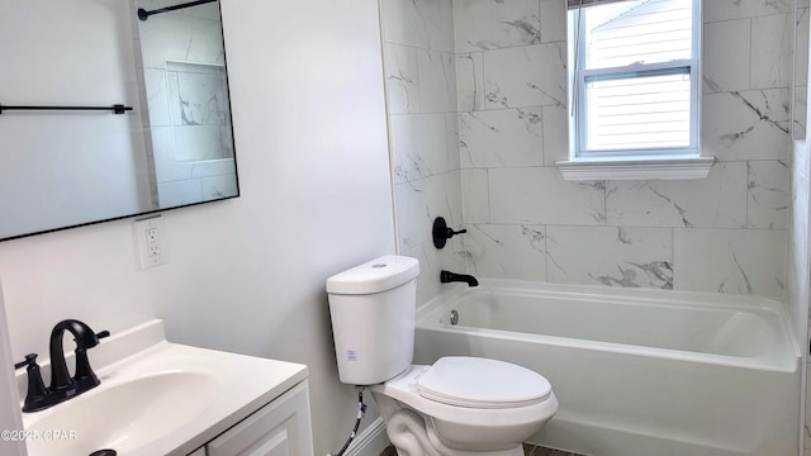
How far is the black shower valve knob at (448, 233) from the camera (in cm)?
322.1
